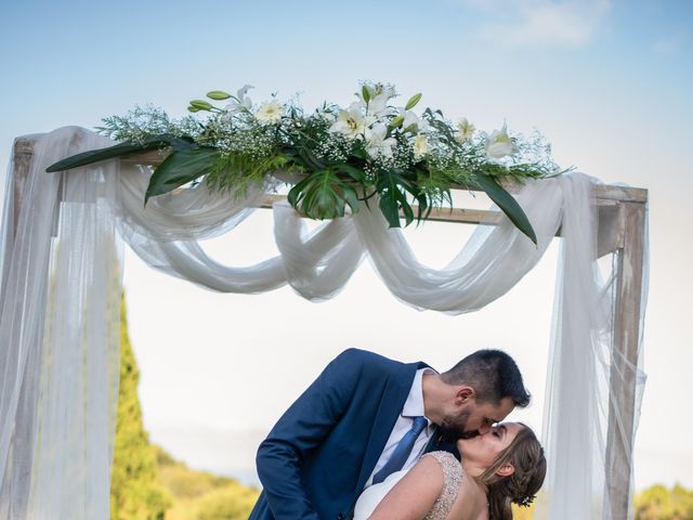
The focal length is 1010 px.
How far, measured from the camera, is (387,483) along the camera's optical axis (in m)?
3.24

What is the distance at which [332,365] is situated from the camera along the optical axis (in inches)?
126

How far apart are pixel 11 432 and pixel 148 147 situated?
1.16 metres

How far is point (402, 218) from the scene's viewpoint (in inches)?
168

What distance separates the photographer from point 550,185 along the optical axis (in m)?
3.89

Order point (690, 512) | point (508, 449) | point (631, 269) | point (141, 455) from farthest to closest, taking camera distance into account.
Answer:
point (690, 512)
point (141, 455)
point (631, 269)
point (508, 449)

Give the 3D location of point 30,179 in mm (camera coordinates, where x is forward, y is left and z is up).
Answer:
(3826, 1201, 307)

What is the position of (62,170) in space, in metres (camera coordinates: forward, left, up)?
(3.81, 1.08, 0.34)

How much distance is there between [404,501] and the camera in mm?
2994

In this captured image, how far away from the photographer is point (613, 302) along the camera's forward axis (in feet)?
12.8

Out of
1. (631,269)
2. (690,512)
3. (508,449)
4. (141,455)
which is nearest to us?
(508,449)

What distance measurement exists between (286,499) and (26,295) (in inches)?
54.5

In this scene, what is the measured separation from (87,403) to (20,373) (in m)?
0.27

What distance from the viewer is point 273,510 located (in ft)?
10.2

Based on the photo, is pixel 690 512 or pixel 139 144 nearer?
pixel 139 144

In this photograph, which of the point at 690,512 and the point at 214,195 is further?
the point at 690,512

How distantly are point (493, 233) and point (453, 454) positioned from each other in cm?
95

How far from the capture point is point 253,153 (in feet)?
12.1

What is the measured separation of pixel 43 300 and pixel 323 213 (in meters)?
1.11

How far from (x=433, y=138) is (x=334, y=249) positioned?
590 mm

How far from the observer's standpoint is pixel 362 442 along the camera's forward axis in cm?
325

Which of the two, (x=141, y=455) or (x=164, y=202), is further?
(x=141, y=455)

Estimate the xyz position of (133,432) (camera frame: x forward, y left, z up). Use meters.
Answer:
(7.28, 1.54, -1.25)
